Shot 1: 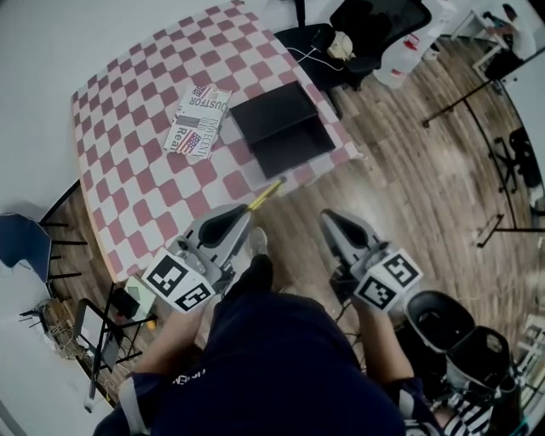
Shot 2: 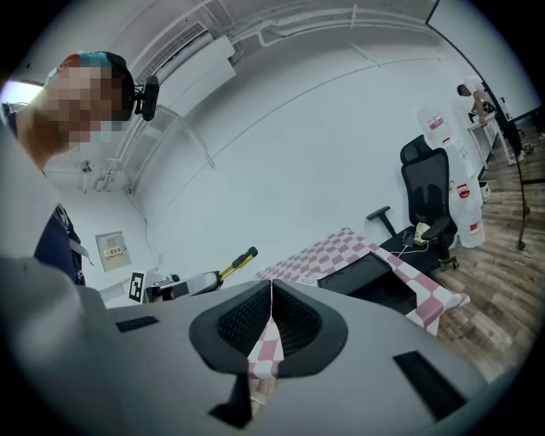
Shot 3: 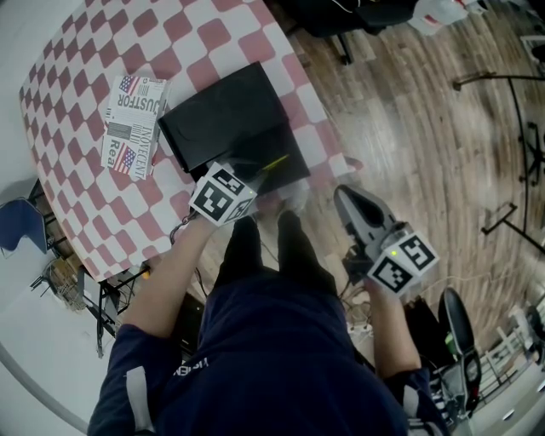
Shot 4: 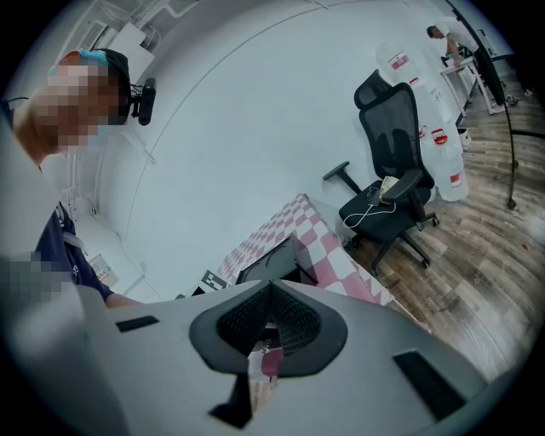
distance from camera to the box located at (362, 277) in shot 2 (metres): 0.34
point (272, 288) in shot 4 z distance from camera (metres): 0.11
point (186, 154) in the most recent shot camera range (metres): 0.97
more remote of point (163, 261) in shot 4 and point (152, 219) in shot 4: point (163, 261) in shot 4
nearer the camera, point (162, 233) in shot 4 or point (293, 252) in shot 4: point (293, 252) in shot 4
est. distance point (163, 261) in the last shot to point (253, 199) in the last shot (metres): 1.61
